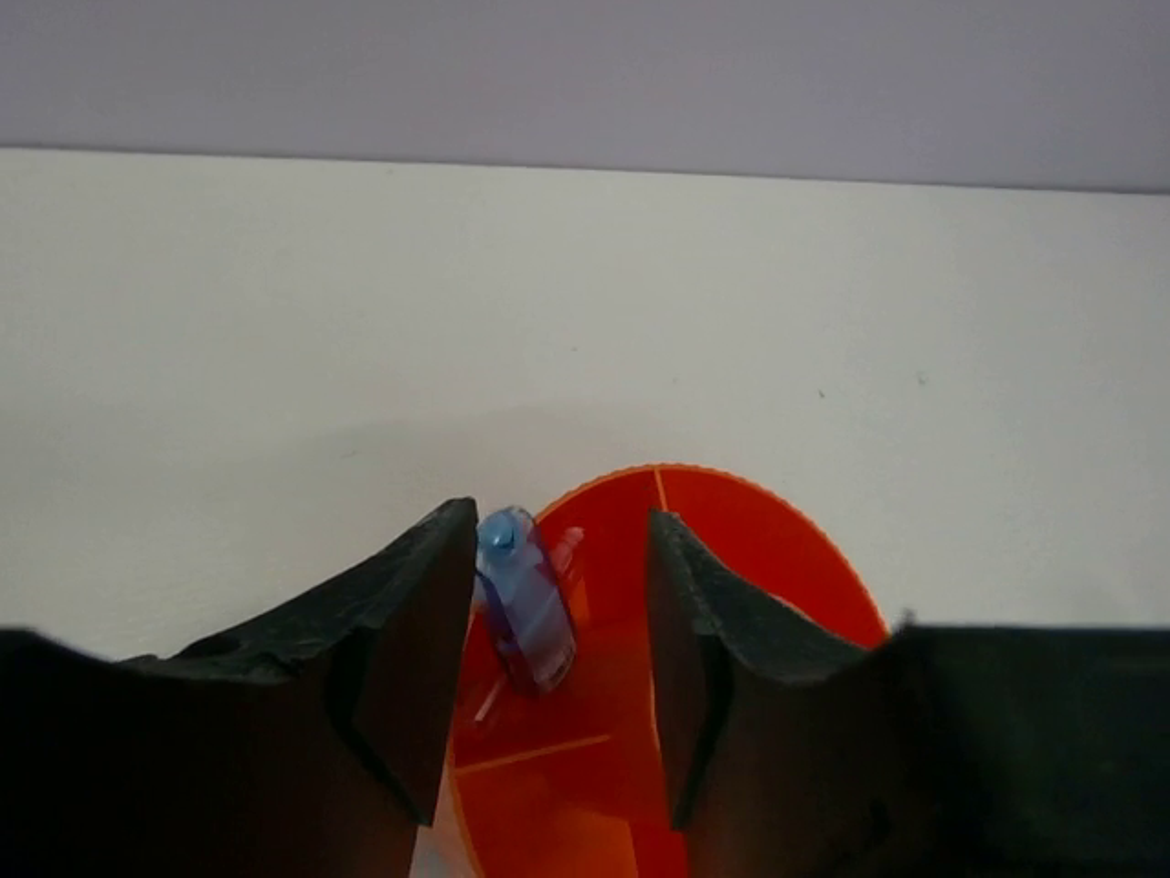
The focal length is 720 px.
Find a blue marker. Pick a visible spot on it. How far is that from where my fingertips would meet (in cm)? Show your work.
Where the fingertips would meet: at (555, 526), depth ≈ 14.9 cm
Blue marker: at (525, 595), depth ≈ 17.8 cm
Forward = object depth - fingertip depth = 17.8 - 14.9 = 2.9 cm
Right of the fingertips ≈ -0.9 cm
Down from the fingertips ≈ 2.0 cm
Total distance = sqrt(forward^2 + right^2 + down^2) = sqrt(2.9^2 + (-0.9)^2 + 2.0^2) = 3.6 cm
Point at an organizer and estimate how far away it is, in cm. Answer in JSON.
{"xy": [787, 549], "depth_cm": 24.5}
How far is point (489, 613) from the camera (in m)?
0.180
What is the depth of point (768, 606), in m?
0.093
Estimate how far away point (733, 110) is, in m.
0.384
